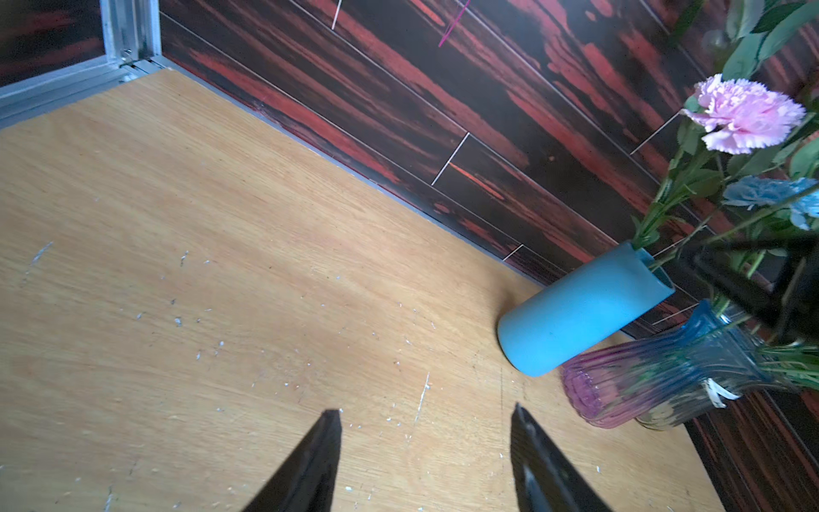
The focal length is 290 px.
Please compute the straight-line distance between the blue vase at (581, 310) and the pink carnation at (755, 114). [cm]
22cm
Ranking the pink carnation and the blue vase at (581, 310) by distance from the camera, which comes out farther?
the blue vase
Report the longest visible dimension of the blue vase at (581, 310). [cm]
20cm
